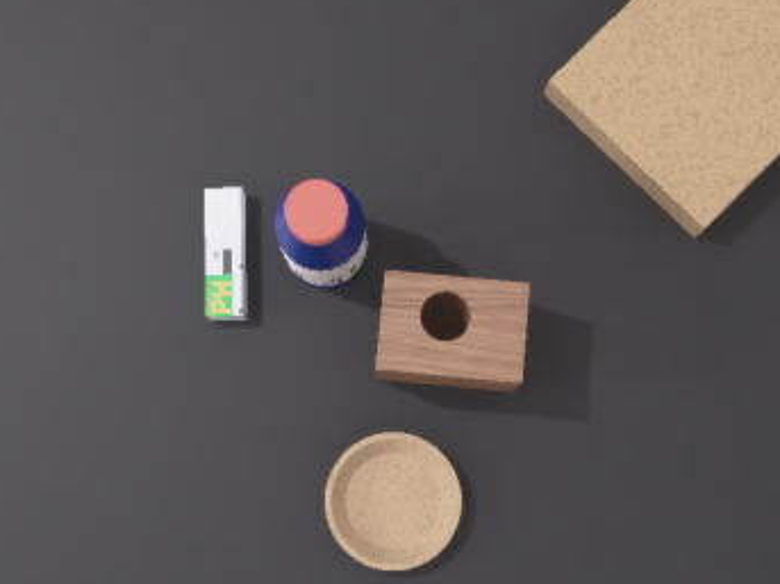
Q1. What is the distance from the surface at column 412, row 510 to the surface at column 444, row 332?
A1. 0.099 metres

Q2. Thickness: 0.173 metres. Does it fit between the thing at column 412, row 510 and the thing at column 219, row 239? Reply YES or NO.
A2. NO

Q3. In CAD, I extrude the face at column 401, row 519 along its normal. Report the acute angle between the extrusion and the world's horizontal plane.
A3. 90 degrees

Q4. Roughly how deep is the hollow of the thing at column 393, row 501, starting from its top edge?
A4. 0.010 metres

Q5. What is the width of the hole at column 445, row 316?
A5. 0.026 metres

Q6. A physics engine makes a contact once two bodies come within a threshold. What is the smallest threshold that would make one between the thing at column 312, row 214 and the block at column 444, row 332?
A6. 0.017 metres

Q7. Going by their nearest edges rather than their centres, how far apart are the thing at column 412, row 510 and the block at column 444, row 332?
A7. 0.029 metres

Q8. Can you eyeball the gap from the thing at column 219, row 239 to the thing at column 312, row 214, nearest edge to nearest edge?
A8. 0.023 metres

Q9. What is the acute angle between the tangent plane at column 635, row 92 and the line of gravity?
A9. 90 degrees

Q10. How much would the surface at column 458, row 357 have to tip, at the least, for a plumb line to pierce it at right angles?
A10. 0 degrees

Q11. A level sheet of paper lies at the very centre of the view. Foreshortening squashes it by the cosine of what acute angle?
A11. 8 degrees

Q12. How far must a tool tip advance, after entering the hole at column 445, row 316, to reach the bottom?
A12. 0.051 metres

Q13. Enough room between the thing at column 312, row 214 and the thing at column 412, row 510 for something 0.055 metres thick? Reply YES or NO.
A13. YES

